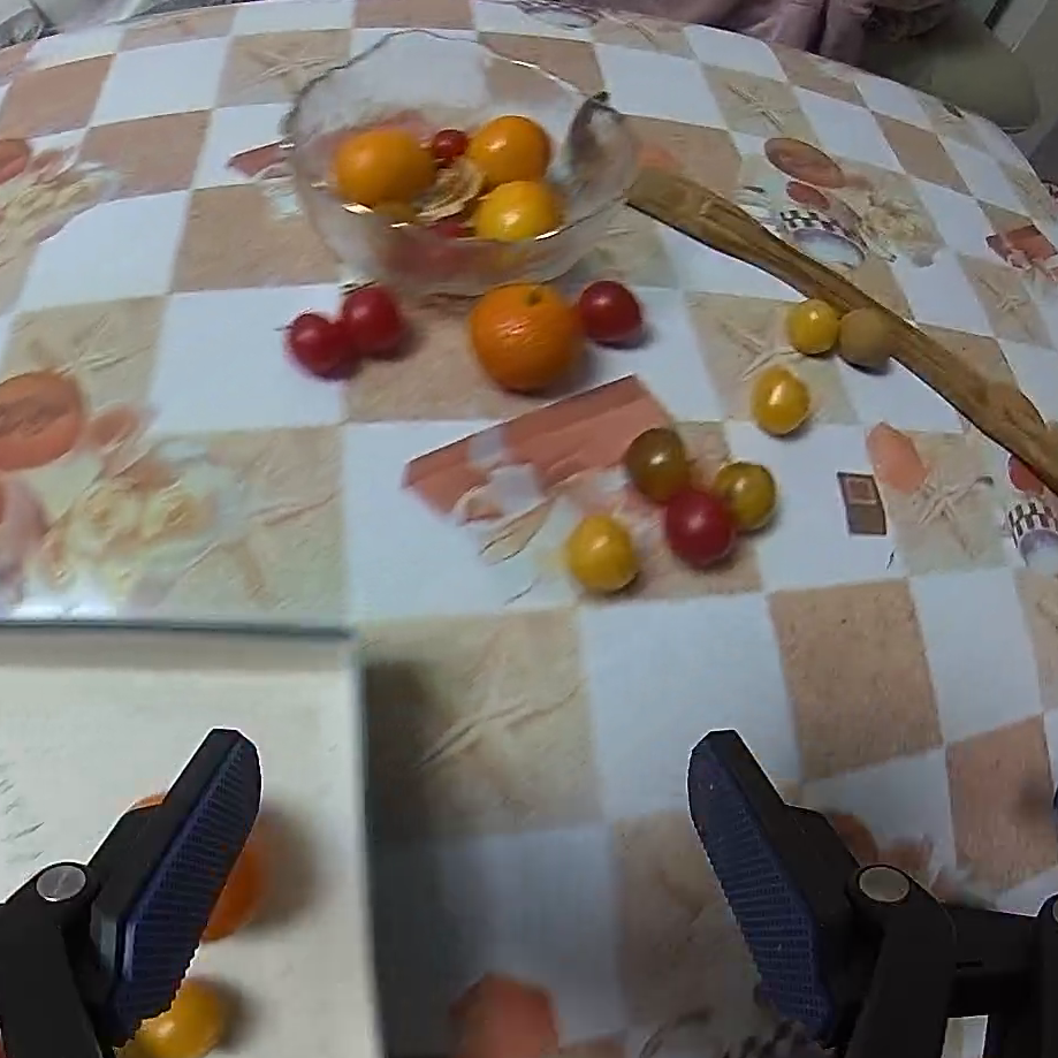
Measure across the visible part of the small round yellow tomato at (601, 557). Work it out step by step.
Real span ≈ 2.3 cm
Edges: (587, 517), (613, 592)
Span in the image = sqrt((613 - 587)^2 + (592 - 517)^2) = 79 px
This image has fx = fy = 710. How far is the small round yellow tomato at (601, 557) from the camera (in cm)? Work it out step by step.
Depth = focal length * real span / span in the image = 710 * 2.3 / 79 = 20.7 cm
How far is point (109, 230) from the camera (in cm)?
24.4
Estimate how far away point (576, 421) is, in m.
0.233
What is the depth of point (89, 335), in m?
0.224
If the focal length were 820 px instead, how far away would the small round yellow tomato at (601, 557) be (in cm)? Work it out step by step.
Depth = focal length * real span / span in the image = 820 * 2.3 / 79 = 23.9 cm
